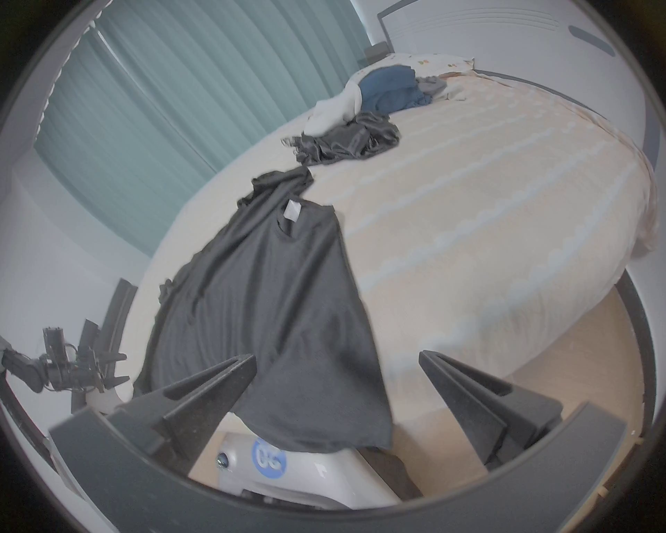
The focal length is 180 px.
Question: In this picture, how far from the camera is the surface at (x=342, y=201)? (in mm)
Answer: 249 mm, roughly.

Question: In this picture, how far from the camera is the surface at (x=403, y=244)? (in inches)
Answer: I'd say 7 in.

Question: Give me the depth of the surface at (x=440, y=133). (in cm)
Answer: Depth: 24 cm.

